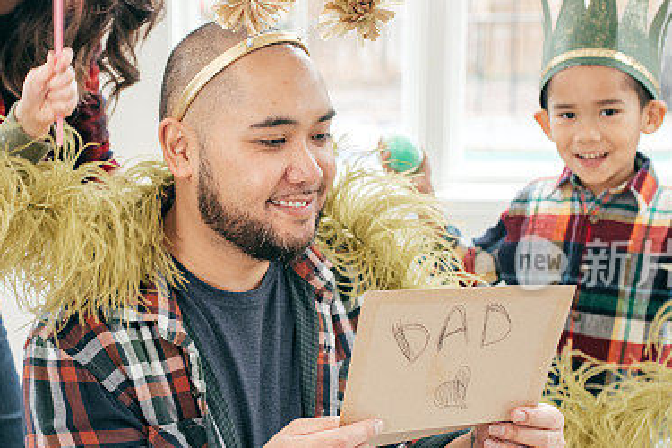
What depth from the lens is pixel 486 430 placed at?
1503 mm

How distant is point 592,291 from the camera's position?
7.17ft

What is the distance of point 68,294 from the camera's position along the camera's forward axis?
148cm

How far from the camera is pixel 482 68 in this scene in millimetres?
3625

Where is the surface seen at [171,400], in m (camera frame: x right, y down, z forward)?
(-0.21, 0.23, 1.50)

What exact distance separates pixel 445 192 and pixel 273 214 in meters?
2.09

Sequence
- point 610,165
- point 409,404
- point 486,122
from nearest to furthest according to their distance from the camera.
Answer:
point 409,404 → point 610,165 → point 486,122

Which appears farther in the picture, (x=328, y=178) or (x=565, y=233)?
(x=565, y=233)

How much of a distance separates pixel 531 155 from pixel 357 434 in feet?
8.30

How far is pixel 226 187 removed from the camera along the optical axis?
1540 millimetres

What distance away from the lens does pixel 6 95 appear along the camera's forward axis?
5.95ft

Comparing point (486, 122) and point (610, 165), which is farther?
point (486, 122)

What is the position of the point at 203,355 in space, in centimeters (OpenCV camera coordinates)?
(-18, 18, 157)

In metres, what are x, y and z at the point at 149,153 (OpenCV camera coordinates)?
(-0.51, -0.20, 3.19)

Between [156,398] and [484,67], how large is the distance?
2.34 metres

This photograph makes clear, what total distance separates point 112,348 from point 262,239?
9.6 inches

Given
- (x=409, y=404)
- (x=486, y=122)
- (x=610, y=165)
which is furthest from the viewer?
(x=486, y=122)

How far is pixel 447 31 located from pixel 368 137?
38cm

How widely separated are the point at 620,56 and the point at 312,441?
115 cm

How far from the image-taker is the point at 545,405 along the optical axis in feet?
4.87

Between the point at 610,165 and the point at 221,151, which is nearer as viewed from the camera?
the point at 221,151

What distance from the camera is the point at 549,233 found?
2213 millimetres

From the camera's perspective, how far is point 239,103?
5.02 ft
